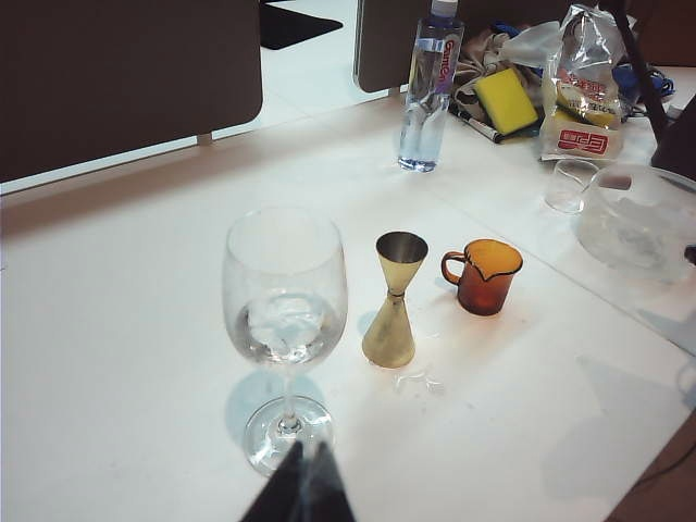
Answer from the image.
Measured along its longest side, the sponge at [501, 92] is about 10.2cm.
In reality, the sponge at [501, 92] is 7.3cm wide.
